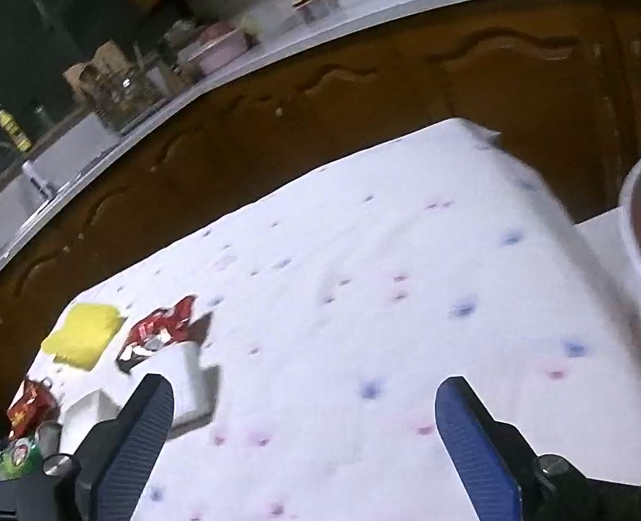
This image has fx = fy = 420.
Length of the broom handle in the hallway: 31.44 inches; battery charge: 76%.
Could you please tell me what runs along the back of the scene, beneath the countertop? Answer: Brown wooden cabinets
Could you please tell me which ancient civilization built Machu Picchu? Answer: Machu Picchu was built by the Inca civilization.
What's the depth to the cloth @ (360,346), in mm? No need to be exact. Answer: 264
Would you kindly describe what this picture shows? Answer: A two-fingered gripper is held over a white, spotted surface with a yellow item, shiny red packets and white objects at the left, with a kitchen counter and wooden cabinets behind.
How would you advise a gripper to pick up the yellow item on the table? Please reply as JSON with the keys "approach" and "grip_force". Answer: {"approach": "come down from above with the fingers open and close them on opposite sides", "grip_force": "gentle"}
Compute the depth of pixel (414,299) in camera coordinates. Report lengths in mm. No need to be exact. Answer: 271
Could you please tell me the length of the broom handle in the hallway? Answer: The broom handle in the hallway is 31.44 inches long.
